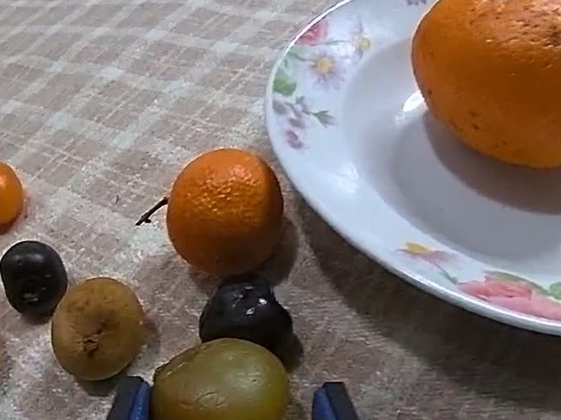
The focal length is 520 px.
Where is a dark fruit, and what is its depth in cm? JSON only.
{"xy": [35, 281], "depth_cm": 15.9}
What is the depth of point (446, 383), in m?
0.124
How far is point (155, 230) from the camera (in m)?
0.181
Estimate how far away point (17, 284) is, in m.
0.158
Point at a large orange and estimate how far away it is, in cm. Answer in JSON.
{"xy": [517, 63], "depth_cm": 11.6}
